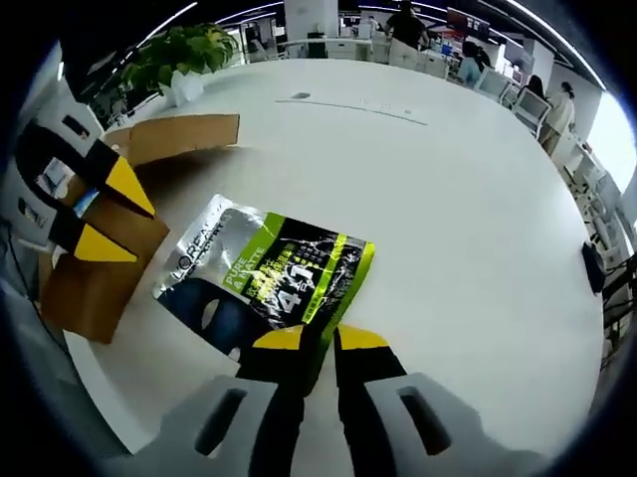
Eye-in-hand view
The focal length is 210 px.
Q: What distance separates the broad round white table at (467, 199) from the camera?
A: 18.8 centimeters
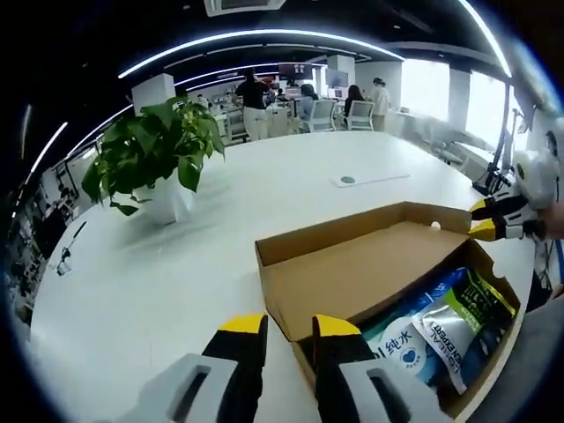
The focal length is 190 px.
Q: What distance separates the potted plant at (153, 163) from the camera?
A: 26.7 centimeters
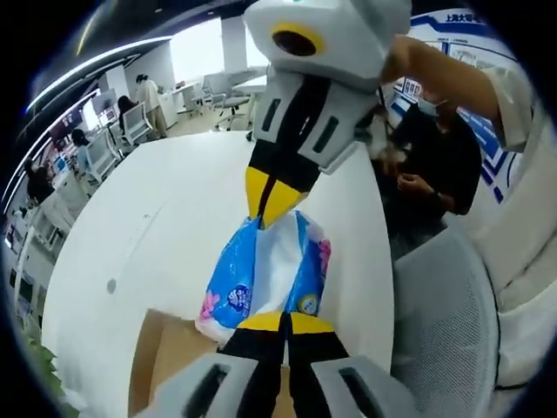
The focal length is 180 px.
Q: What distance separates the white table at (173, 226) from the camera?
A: 37.1 centimeters
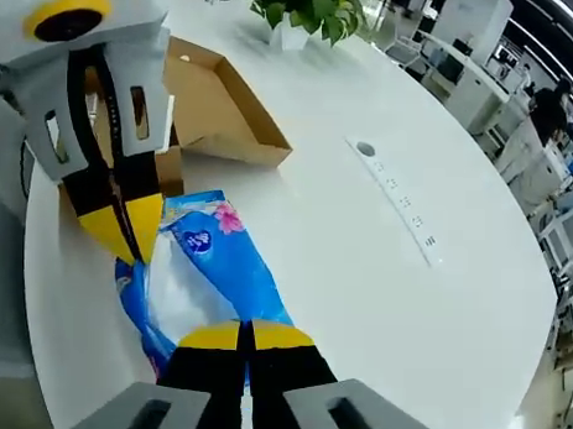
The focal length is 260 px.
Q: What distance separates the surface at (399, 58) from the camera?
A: 221.4 centimeters
